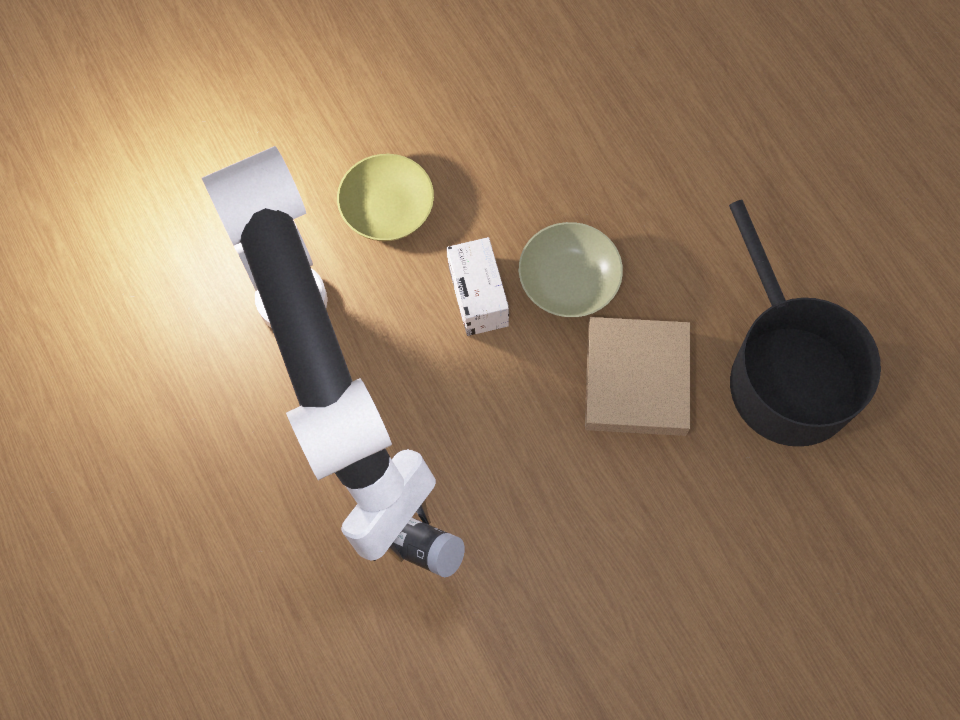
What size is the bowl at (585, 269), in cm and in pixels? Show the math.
Real size ≈ 16.2 cm
Endpoints: (519, 269), (622, 269)
Apparent size = 622 − 519 = 103 px
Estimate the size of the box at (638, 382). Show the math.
Real size ≈ 17.7 cm
Endpoints: (637, 432), (640, 320)
Apparent size = √((640 − 637)² + (432 − 320)²) = 112 px
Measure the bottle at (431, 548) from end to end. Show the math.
Real size ≈ 8.3 cm
Endpoints: (399, 534), (460, 561)
Apparent size = √((460 − 399)² + (561 − 534)²) = 67 px
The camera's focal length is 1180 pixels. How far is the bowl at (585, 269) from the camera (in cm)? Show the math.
Depth = focal length × real size / apparent size = 1180 × 16.2 / 103 = 185.6 cm
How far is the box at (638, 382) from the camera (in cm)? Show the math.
Depth = focal length × real size / apparent size = 1180 × 17.7 / 112 = 186.5 cm
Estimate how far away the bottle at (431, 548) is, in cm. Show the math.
Depth = focal length × real size / apparent size = 1180 × 8.3 / 67 = 146.2 cm
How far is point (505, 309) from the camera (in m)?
1.800
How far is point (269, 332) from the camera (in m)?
1.871
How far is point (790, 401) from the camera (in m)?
1.818
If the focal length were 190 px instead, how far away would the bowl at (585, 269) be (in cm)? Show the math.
Depth = focal length × real size / apparent size = 190 × 16.2 / 103 = 29.9 cm
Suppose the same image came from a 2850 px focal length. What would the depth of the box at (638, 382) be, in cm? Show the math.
Depth = focal length × real size / apparent size = 2850 × 17.7 / 112 = 450.4 cm
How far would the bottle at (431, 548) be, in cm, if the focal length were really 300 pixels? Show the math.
Depth = focal length × real size / apparent size = 300 × 8.3 / 67 = 37.2 cm
